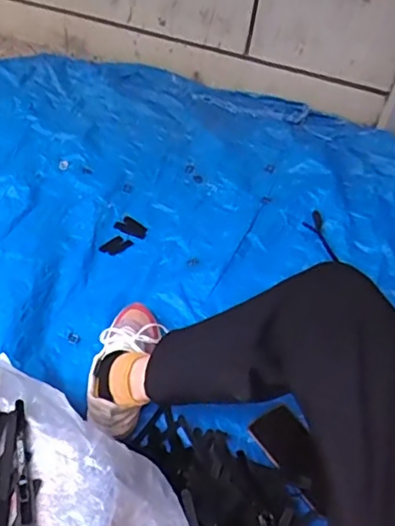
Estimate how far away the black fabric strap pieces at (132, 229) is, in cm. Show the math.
Edges: (116, 221), (144, 238)
True size: about 6.6 cm
Size in pixels = sqrt((144 - 116)^2 + (238 - 221)^2) = 33 px
Focal length: about 540 px
Depth = focal length * true size / size in pixels = 540 * 6.6 / 33 = 108.0 cm
